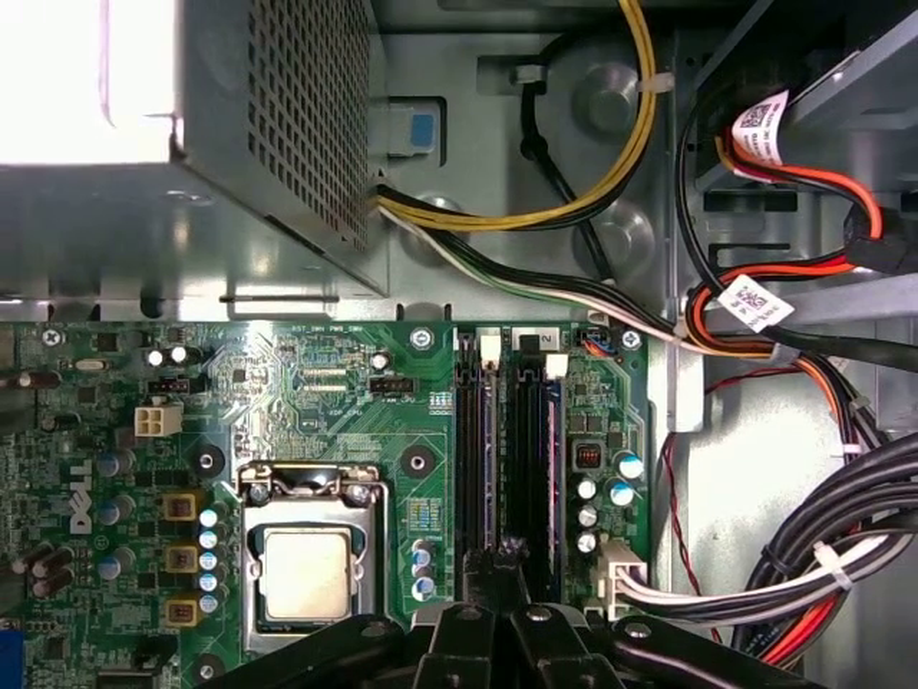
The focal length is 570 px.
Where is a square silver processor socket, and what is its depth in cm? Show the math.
Location: (304, 584)
Endpoints: (304, 527), (304, 622)
Size in the image = 622 − 527 = 95 px
Actual size ≈ 3.3 cm
Depth = focal length × actual size / size in the image = 570 × 3.3 / 95 = 19.8 cm
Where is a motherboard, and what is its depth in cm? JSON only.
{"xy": [224, 488], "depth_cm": 20.0}
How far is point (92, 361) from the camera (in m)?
0.200
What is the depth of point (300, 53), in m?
0.103
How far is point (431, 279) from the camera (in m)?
0.208
